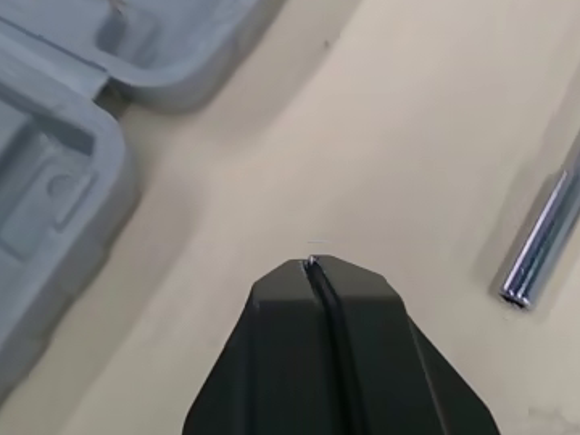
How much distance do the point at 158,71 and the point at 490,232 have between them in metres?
0.091

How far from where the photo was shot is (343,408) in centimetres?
6.4

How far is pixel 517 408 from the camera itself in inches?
5.65

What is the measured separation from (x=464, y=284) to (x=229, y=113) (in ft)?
0.246

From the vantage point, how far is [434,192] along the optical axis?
0.162 metres

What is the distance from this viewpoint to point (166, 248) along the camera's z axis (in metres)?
0.159

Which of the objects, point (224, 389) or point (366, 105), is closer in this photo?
point (224, 389)

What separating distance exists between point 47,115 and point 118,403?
74 mm

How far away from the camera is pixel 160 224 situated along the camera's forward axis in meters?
0.162

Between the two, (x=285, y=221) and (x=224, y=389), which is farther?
(x=285, y=221)

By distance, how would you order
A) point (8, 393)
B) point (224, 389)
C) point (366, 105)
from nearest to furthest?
point (224, 389) → point (8, 393) → point (366, 105)

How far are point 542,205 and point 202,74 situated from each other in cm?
9.0

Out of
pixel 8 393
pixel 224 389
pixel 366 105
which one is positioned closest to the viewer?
pixel 224 389

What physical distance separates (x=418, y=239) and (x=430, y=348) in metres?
0.086

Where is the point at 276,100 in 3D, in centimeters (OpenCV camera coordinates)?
(-0.4, -3.2, 17.2)

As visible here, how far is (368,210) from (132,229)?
0.060 m

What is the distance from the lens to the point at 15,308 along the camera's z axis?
5.36 inches

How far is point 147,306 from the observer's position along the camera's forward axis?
15.4 centimetres

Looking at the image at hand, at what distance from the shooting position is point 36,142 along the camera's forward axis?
0.527 feet

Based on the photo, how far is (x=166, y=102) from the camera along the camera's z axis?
164 mm

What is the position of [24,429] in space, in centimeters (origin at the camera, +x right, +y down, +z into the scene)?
(-6.2, 5.0, 14.5)

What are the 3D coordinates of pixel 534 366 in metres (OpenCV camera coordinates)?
(0.055, 0.034, 0.146)

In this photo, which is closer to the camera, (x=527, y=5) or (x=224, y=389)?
(x=224, y=389)
